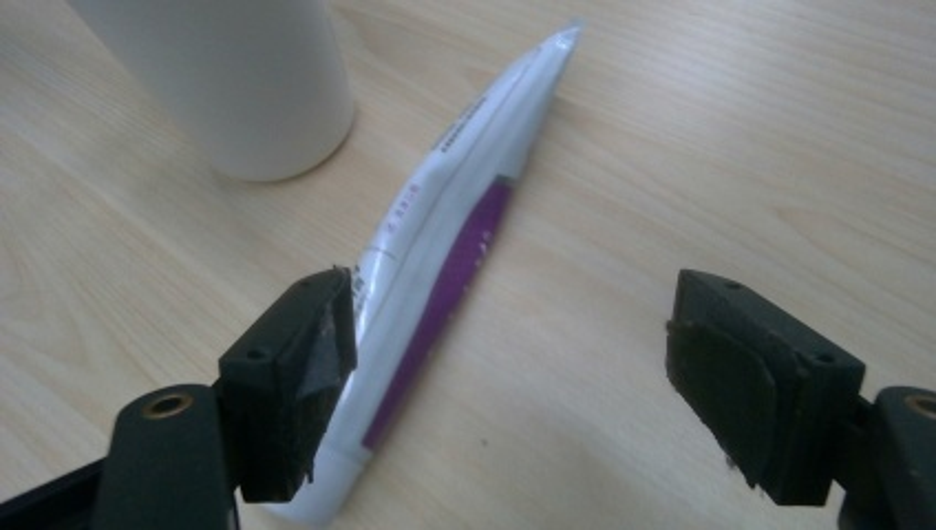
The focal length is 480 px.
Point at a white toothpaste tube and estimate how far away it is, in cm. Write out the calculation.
Location: (420, 259)
Opposite edges: (373, 238), (464, 289)
Size in pixels = sqrt((464 - 373)**2 + (289 - 238)**2) = 104 px
Physical size ~ 3.5 cm
Distance from the camera = focal length * physical size / size in pixels = 480 * 3.5 / 104 = 16.2 cm
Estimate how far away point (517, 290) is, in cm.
17.6
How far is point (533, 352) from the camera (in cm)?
16.5
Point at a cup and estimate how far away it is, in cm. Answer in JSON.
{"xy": [232, 60], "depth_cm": 14.9}
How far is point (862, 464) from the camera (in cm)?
6.0
